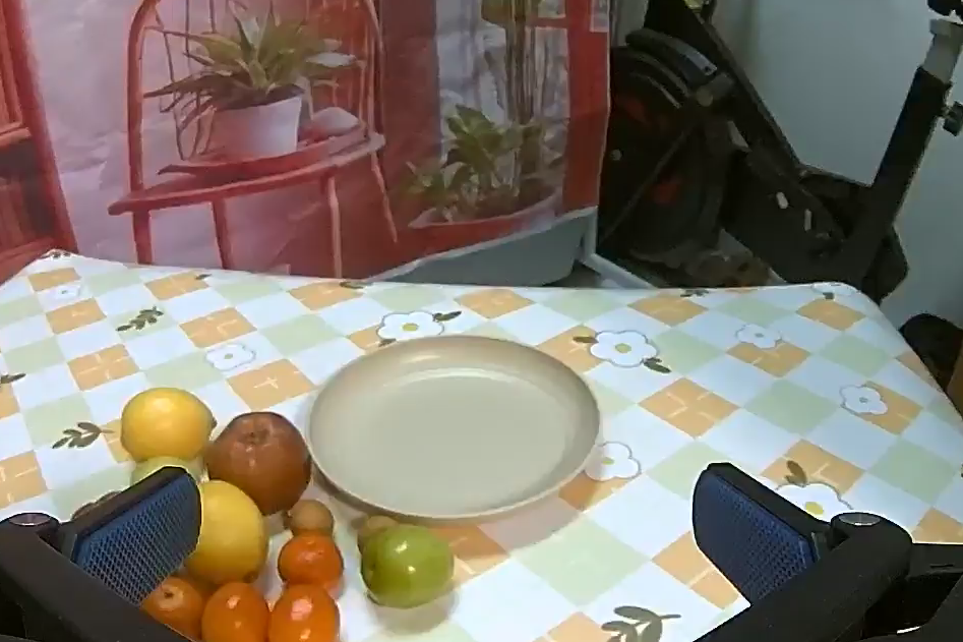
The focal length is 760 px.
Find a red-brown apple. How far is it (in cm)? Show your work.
Location: (260, 459)
Edge pixels: (220, 430), (306, 487)
Span in pixels = √((306 − 220)² + (487 − 430)²) = 103 px
Physical span ≈ 6.3 cm
Distance = focal length × physical span / span in pixels = 760 × 6.3 / 103 = 46.5 cm
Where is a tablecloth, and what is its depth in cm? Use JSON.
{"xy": [736, 386], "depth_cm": 55.4}
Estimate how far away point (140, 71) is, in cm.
96.9
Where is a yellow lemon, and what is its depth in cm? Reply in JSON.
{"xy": [166, 423], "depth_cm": 47.1}
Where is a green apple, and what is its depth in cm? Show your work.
Location: (408, 563)
Edge pixels: (359, 560), (454, 565)
Span in pixels = √((454 − 359)² + (565 − 560)²) = 95 px
Physical span ≈ 5.0 cm
Distance = focal length × physical span / span in pixels = 760 × 5.0 / 95 = 40.0 cm
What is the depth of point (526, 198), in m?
1.469
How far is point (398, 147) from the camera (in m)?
1.267
